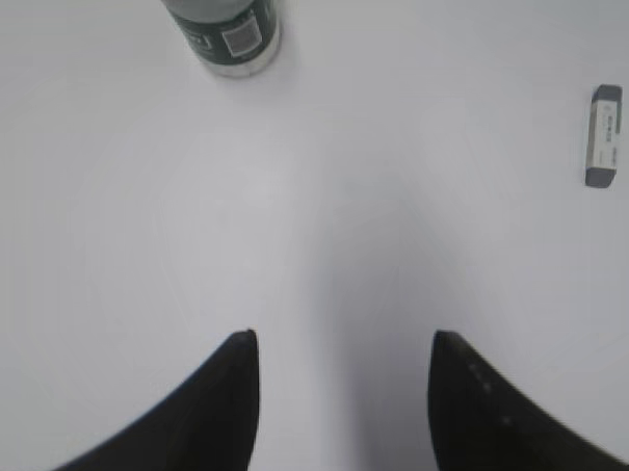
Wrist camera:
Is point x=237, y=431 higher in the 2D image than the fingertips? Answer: No
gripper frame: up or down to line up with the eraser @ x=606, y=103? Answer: Up
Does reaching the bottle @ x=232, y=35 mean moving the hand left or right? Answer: Left
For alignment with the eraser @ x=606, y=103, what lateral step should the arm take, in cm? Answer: Right: 17.4 cm
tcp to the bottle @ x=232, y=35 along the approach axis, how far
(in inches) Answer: About 8.1 in
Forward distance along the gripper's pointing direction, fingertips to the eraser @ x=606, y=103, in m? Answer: About 0.243 m
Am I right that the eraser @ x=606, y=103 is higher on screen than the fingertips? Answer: Yes
